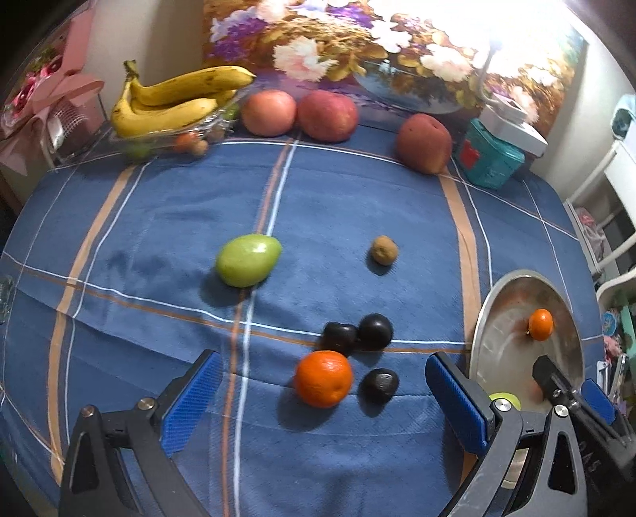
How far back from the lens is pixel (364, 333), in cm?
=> 17.2 cm
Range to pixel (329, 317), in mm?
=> 191 mm
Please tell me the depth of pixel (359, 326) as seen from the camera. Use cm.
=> 17.6 cm
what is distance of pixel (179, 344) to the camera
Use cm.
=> 16.6 cm
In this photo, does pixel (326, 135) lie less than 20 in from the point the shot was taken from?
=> Yes
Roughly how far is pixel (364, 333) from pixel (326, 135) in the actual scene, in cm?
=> 23.8 cm
